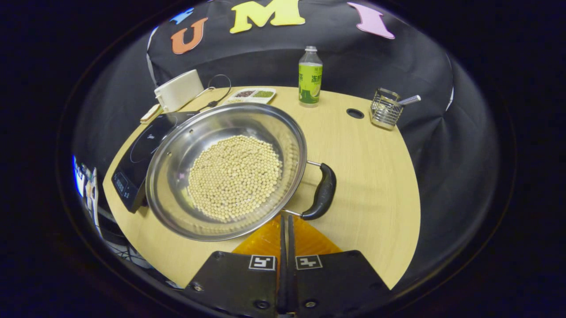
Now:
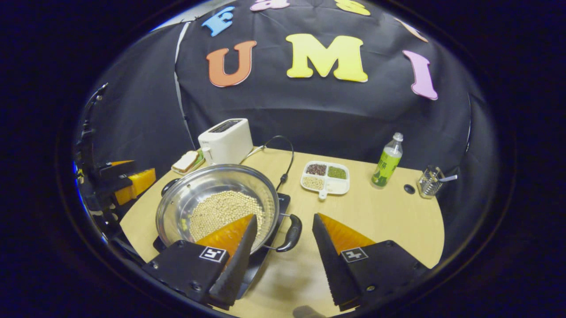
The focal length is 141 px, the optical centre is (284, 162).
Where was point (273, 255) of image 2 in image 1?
hidden
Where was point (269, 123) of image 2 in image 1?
[218, 70]
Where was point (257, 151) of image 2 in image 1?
[206, 92]
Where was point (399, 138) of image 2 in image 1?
[312, 49]
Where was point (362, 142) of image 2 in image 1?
hidden
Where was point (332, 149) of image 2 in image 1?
[276, 85]
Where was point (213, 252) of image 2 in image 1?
on the gripper
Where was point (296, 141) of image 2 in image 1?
[242, 82]
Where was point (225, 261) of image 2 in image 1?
on the gripper
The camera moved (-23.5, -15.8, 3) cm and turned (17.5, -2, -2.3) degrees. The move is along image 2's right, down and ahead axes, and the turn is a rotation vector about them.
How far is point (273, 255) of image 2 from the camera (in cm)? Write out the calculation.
Same point in image 1: hidden, so can't triangulate
Depth by eye ≈ 24.4 cm
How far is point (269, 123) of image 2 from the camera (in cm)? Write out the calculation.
Same point in image 1: (218, 70)
Lens distortion: too large to triangulate
Depth by eye ≈ 66.8 cm
